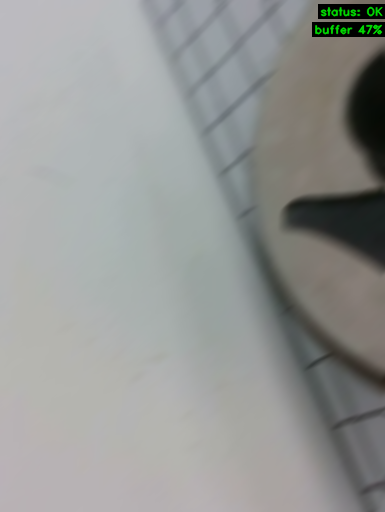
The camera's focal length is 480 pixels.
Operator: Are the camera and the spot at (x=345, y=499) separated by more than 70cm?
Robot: Nope
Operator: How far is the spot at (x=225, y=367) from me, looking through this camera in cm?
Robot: The spot at (x=225, y=367) sits about 38.0cm away.
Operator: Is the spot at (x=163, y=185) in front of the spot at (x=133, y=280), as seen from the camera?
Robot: Nope
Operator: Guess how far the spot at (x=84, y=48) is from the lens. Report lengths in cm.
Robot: It's about 46.2cm away.
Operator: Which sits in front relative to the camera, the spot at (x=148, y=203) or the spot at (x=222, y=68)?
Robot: The spot at (x=148, y=203) is nearer the lens.
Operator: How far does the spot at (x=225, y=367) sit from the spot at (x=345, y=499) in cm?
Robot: About 14.0cm, straight-line.
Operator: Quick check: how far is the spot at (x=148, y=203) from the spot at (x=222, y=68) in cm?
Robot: Around 19.2cm.
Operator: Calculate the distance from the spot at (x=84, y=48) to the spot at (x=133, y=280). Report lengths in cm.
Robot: My estimate is 24.4cm.
